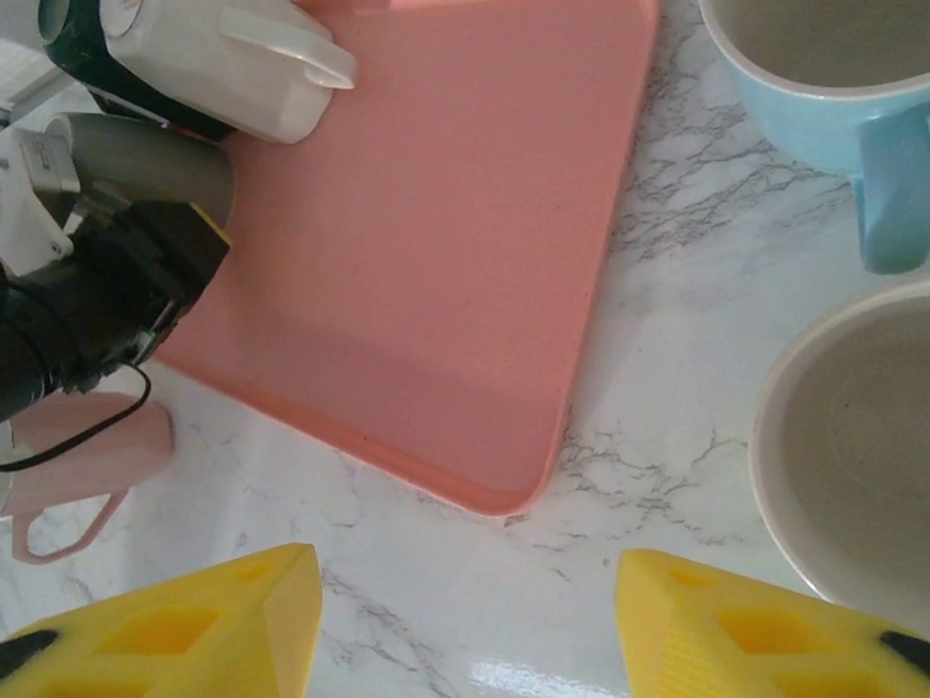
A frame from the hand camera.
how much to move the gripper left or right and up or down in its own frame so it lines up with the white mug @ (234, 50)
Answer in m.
It's 0.13 m to the left and 0.09 m up.
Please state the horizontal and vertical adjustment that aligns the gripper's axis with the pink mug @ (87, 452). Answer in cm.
Aligning the claw with the pink mug @ (87, 452) in the end effector's frame takes 27 cm to the left and 16 cm down.
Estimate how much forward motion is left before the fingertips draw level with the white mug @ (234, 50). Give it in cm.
The white mug @ (234, 50) is 28 cm ahead.
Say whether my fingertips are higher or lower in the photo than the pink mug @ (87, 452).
The fingertips are lower in the photo.
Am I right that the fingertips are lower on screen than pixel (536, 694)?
No.
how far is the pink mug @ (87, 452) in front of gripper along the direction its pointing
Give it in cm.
26 cm along the approach axis.
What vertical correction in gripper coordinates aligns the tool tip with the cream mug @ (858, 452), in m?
Move the gripper 0.05 m down.
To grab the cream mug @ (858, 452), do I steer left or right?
From what I can see, right.
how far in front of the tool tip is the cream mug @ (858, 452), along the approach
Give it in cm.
11 cm from the fingertips.
